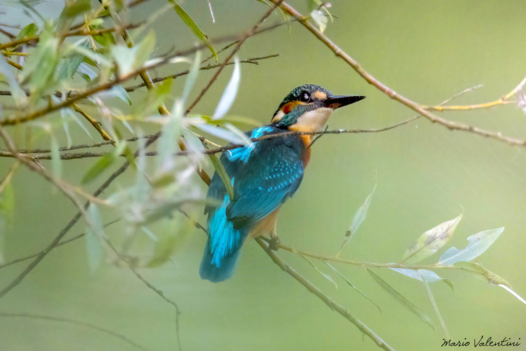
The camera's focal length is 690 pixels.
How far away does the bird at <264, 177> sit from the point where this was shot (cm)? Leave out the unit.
41.0

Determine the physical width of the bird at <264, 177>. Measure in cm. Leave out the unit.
4.7

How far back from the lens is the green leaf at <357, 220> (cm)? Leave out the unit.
39.0

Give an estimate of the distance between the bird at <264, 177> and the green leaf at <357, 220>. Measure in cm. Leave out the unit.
6.1

